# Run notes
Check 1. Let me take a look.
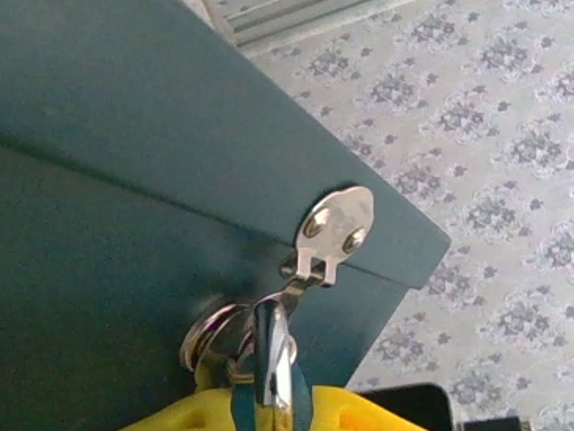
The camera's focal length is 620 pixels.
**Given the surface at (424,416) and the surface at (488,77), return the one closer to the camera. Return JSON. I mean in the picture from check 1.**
{"result": "surface at (424,416)"}

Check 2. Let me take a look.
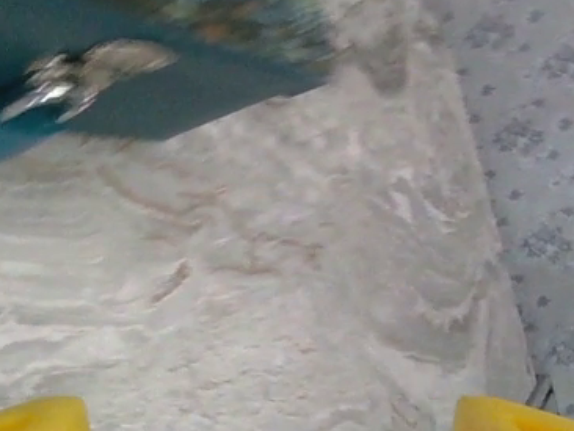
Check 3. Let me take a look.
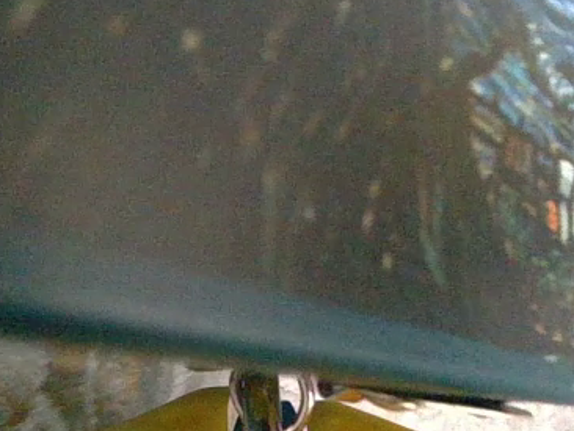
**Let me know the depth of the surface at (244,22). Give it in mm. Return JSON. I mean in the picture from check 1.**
{"result_mm": 770}

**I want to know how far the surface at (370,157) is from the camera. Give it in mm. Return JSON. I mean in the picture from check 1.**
{"result_mm": 727}

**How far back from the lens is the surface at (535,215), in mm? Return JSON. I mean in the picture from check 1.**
{"result_mm": 664}

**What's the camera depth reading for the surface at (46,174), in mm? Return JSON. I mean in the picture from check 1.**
{"result_mm": 65}

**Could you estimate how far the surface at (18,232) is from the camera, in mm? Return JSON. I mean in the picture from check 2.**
{"result_mm": 178}

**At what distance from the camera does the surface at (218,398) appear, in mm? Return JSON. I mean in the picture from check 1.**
{"result_mm": 87}

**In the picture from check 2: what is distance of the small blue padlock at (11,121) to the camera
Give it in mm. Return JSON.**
{"result_mm": 152}

